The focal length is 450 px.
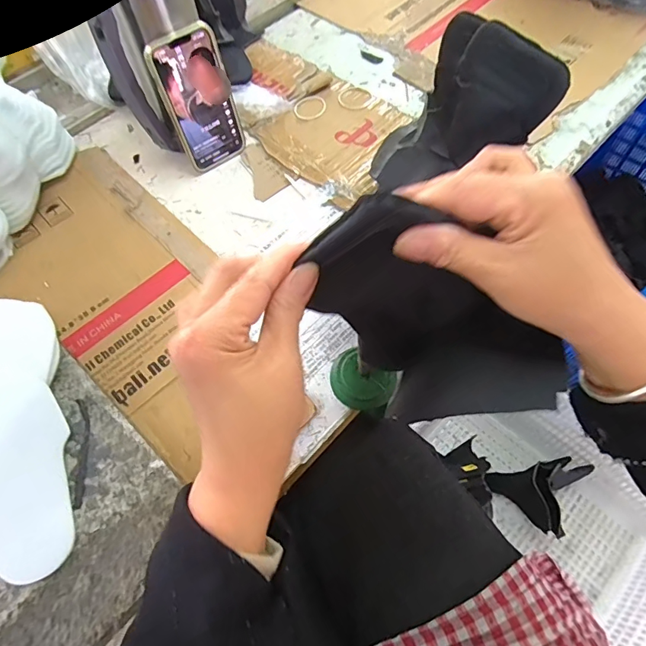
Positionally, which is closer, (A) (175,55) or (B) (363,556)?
(B) (363,556)

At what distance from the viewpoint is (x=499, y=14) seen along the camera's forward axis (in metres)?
0.73

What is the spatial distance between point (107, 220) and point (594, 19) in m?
0.80

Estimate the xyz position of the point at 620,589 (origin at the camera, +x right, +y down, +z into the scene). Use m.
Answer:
(0.627, 0.561, 0.945)

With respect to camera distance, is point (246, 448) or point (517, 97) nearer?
point (246, 448)

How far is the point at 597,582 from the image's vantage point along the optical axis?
0.96 metres

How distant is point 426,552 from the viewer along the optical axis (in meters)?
0.41

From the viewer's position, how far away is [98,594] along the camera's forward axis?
335 mm

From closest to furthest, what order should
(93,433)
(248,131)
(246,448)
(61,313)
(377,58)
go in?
(246,448) → (93,433) → (61,313) → (248,131) → (377,58)

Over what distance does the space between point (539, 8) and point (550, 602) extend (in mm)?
844

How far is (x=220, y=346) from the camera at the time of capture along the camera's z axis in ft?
0.73

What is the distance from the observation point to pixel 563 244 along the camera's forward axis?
0.22 metres

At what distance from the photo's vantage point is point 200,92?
1.676ft

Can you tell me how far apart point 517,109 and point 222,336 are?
0.39 m

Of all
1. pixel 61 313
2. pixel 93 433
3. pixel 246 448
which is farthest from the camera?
pixel 61 313

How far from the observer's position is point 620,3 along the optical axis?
2.345ft

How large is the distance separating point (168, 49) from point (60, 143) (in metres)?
0.22

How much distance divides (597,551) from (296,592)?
873 mm

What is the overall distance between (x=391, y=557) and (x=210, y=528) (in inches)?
9.99

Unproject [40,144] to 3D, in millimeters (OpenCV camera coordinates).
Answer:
(-343, -216, 543)

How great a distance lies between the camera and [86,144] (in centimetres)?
61.6

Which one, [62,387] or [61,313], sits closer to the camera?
[62,387]

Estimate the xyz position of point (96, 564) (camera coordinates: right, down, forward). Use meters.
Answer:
(-0.174, 0.185, 0.344)
